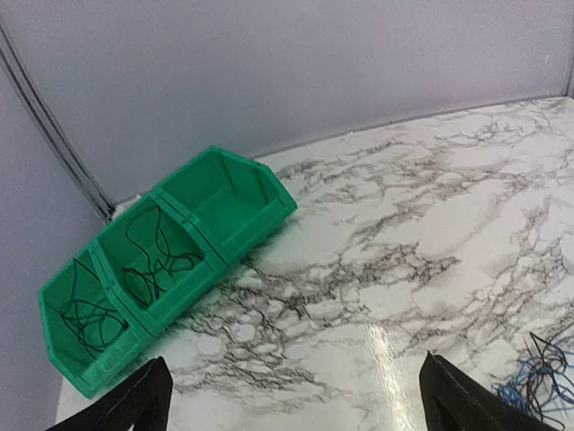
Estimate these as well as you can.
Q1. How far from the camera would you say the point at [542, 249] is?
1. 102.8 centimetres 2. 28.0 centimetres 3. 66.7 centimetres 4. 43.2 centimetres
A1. 2

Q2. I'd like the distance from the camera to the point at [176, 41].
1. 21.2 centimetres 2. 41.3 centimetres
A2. 2

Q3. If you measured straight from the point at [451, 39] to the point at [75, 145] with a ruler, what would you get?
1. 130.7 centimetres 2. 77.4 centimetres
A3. 2

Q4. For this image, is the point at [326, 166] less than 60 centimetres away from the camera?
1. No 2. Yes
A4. 2

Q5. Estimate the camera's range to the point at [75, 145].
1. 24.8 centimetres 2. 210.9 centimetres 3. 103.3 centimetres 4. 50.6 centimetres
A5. 4

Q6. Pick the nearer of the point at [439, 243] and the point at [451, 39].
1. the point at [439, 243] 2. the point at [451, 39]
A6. 1

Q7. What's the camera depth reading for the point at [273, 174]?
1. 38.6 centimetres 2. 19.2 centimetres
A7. 1

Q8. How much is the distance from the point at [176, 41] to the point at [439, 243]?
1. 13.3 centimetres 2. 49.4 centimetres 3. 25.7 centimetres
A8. 2

